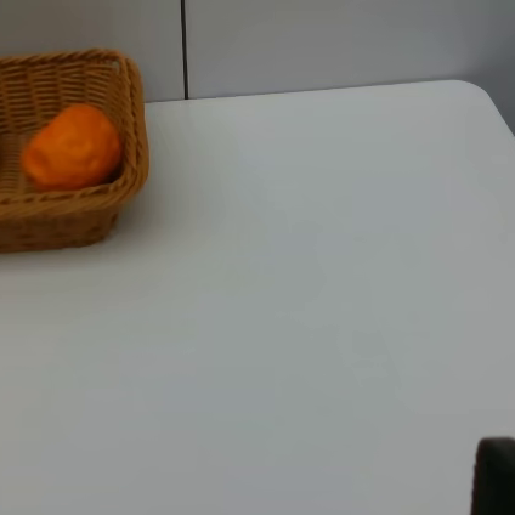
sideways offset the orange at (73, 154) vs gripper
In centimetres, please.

Left: 8.8 cm

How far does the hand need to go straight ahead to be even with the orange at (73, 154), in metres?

Around 0.415 m

